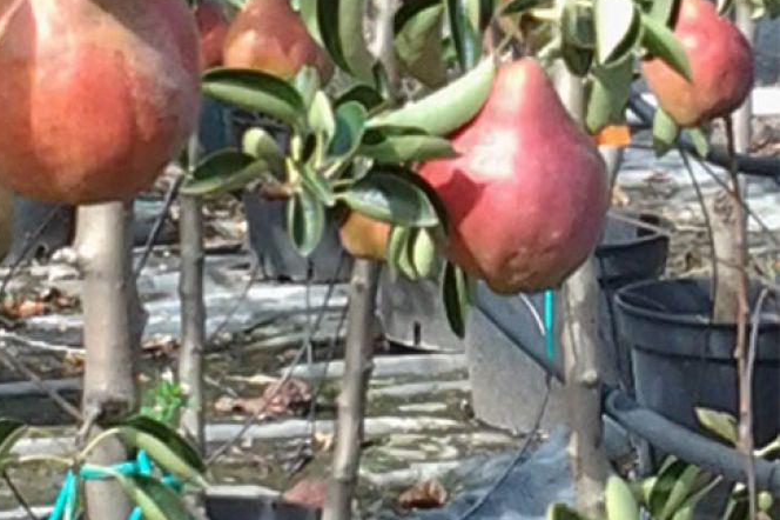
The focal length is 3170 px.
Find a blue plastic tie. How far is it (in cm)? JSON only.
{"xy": [549, 324], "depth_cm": 231.7}
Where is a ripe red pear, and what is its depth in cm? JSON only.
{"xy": [65, 70], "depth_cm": 111.8}
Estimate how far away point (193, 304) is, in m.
2.480
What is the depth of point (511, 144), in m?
1.300
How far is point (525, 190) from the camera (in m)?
1.289
